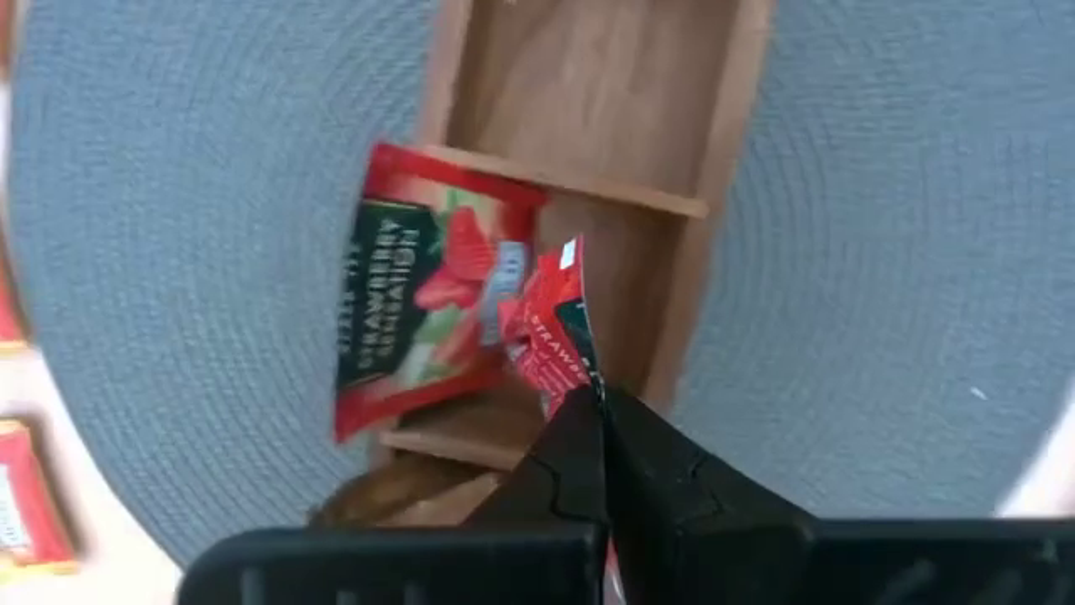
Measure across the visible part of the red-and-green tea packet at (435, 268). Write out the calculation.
Real size ≈ 6.7 cm
Edge pixels: (402, 413), (459, 167)
Size in the image = √((459 - 402)² + (413 - 167)²) = 253 px
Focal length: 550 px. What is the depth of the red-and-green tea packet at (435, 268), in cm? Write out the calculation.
Depth = focal length · real size / size in the image = 550 · 6.7 / 253 = 14.6 cm
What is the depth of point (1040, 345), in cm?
18.9
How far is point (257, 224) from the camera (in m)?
0.19
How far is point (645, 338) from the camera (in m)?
0.19
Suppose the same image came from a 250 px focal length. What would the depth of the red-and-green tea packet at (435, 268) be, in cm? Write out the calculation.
Depth = focal length · real size / size in the image = 250 · 6.7 / 253 = 6.6 cm
